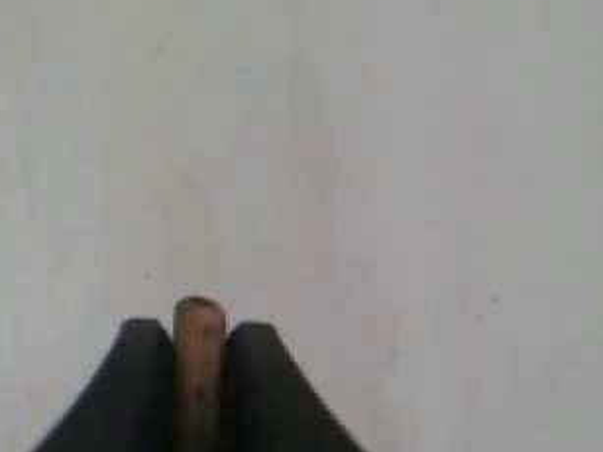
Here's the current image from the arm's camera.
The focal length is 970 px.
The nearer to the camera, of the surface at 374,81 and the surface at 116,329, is the surface at 116,329.
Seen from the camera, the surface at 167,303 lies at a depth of twenty-nine centimetres.
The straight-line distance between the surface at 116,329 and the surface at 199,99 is eight centimetres.
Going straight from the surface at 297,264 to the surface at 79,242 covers seven centimetres.
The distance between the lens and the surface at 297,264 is thirty-one centimetres.
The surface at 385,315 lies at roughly thirty-three centimetres from the camera.
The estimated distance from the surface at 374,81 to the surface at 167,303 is eleven centimetres.
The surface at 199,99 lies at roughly thirty-one centimetres from the camera.
